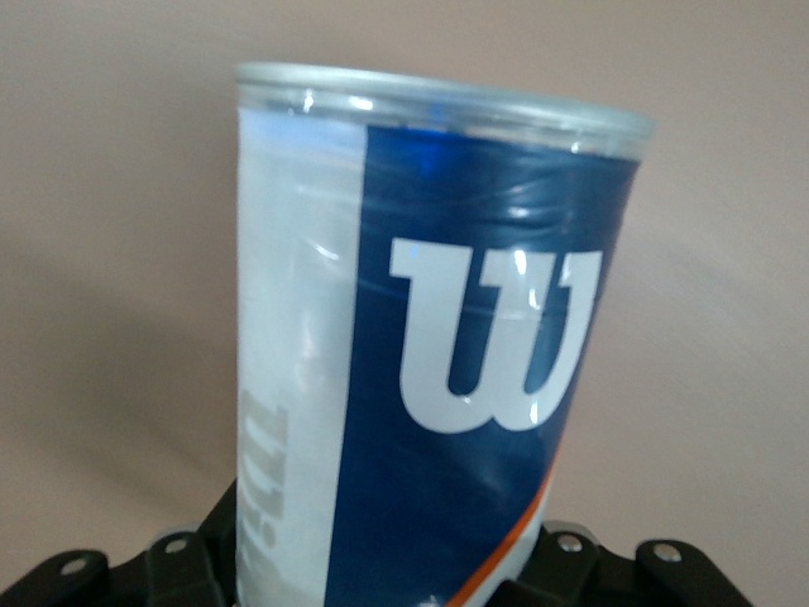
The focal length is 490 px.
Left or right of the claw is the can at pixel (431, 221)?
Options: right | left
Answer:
right
